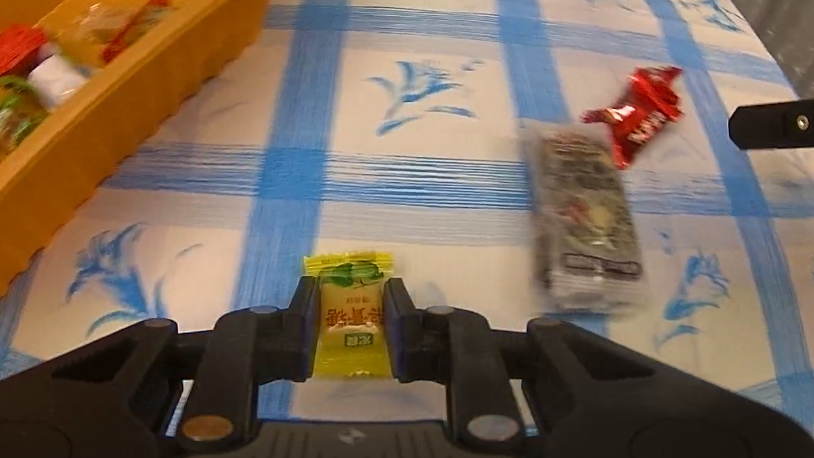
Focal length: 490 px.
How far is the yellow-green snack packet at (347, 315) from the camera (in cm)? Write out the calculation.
Real span ≈ 4.1 cm
Opposite edges: (347, 253), (348, 379)
Apparent span = √((348 - 347)² + (379 - 253)²) = 126 px
Depth = focal length × real span / apparent span = 490 × 4.1 / 126 = 15.9 cm
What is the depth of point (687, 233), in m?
0.184
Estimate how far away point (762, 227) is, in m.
0.182
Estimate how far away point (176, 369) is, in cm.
8.6
